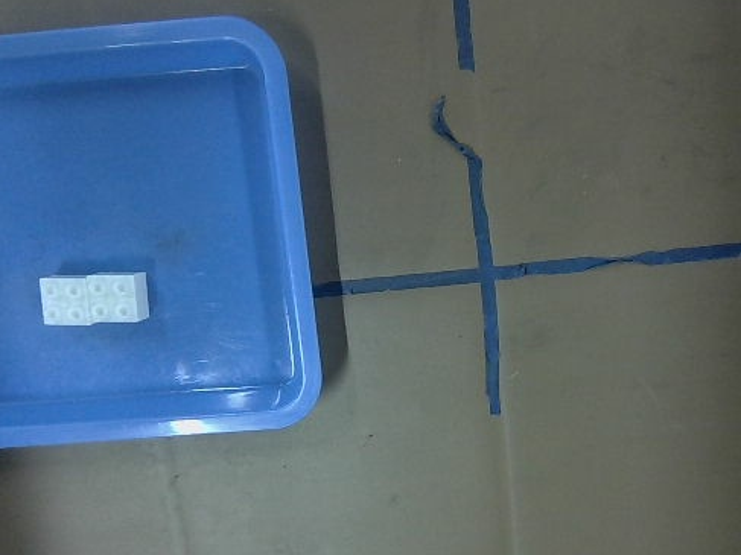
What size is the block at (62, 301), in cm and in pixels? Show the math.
Actual span: about 3.2 cm
Endpoints: (41, 301), (89, 301)
Span in pixels = 89 - 41 = 48 px
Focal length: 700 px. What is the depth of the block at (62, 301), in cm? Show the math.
Depth = focal length * actual span / span in pixels = 700 * 3.2 / 48 = 46.7 cm
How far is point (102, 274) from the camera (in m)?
0.469
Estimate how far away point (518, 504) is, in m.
0.520
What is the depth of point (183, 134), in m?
0.467
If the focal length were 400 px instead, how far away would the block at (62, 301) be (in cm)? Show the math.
Depth = focal length * actual span / span in pixels = 400 * 3.2 / 48 = 26.7 cm
